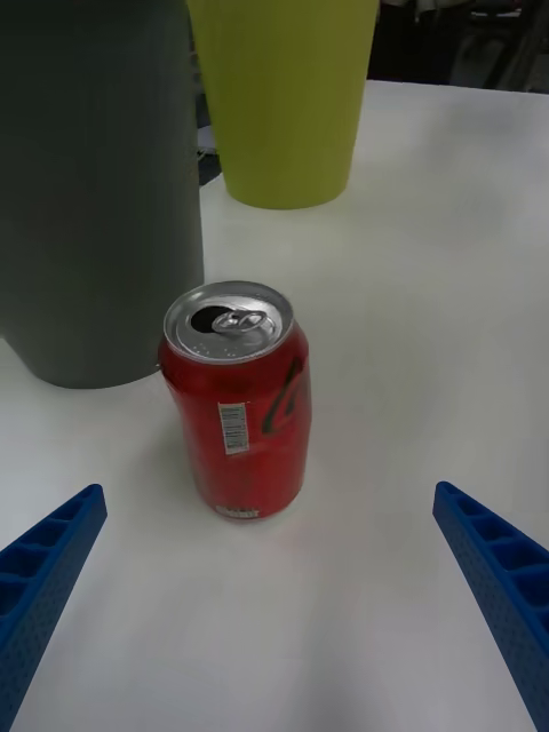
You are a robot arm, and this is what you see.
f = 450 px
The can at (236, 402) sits 18 cm from the camera.
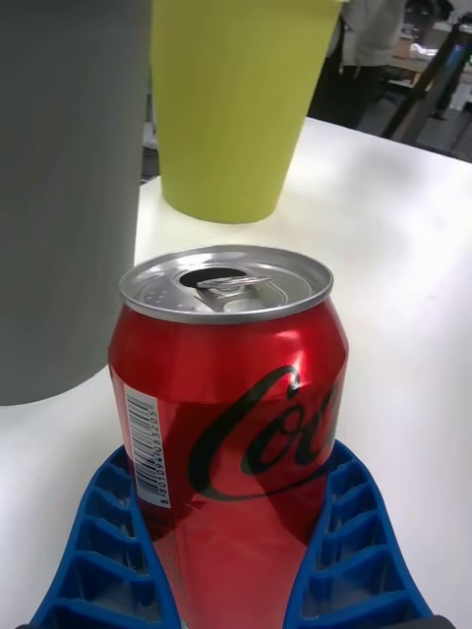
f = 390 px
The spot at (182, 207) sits 48 cm from the camera.
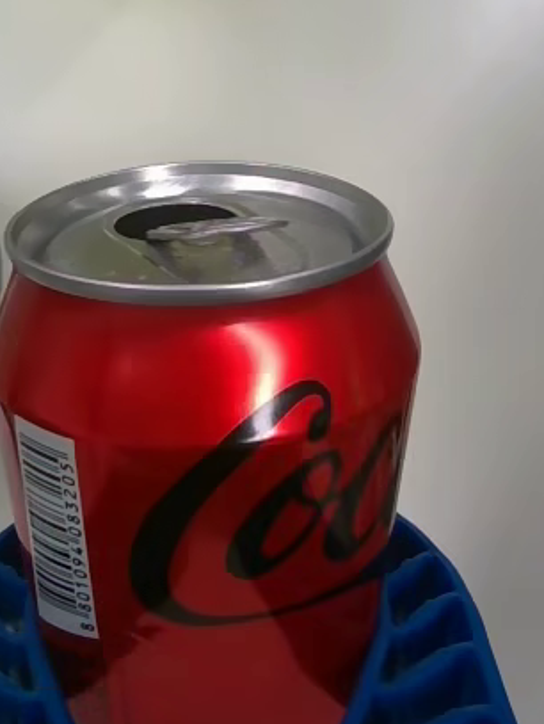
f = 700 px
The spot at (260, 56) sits 44 cm from the camera.
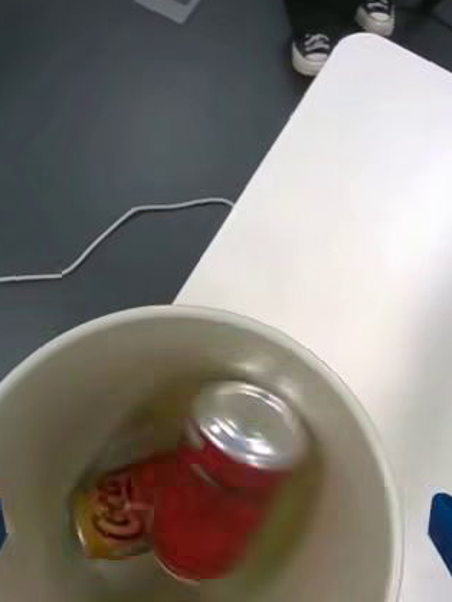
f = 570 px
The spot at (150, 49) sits 159 cm from the camera.
